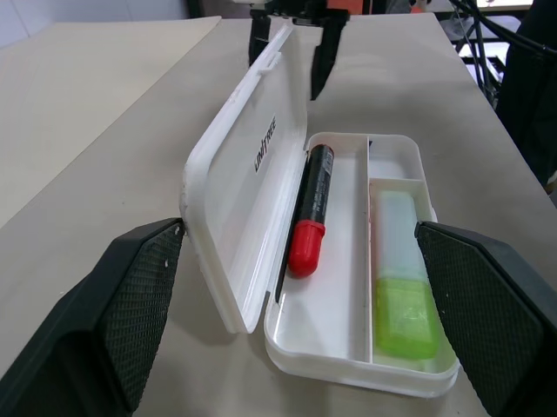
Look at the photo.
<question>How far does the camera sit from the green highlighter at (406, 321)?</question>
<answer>Depth: 6.1 in.</answer>
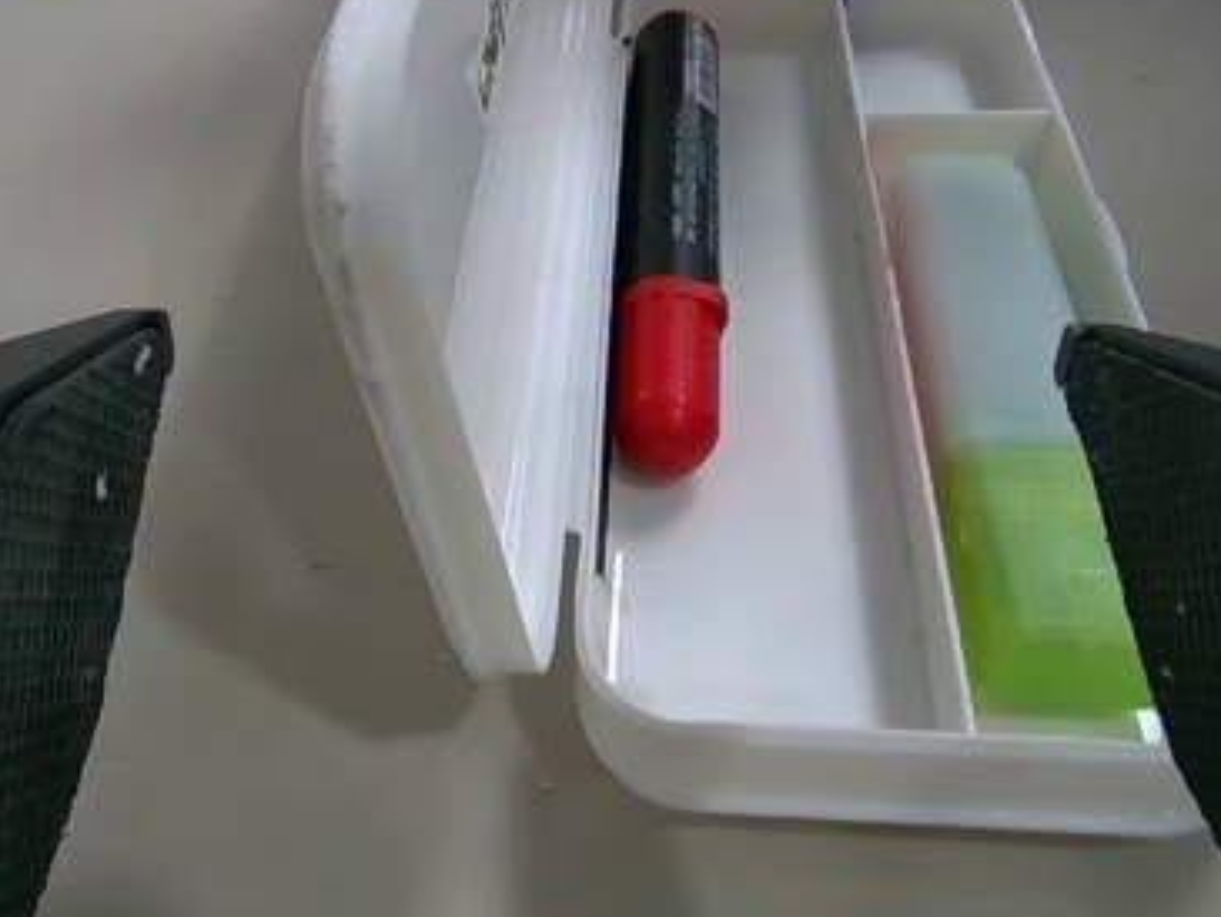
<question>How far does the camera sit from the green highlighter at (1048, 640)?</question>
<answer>Depth: 6.4 in.</answer>
